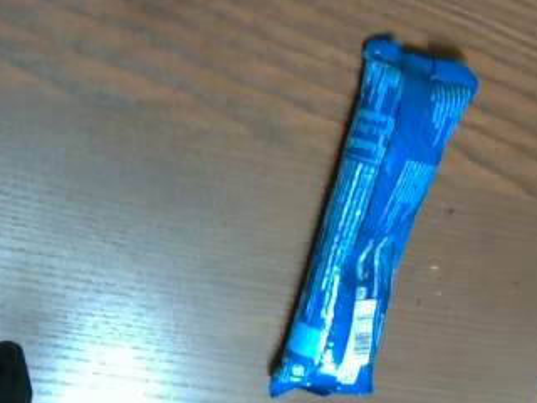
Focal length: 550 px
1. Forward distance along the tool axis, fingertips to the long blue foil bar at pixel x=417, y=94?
Roughly 190 mm.
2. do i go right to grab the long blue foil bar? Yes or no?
Yes.
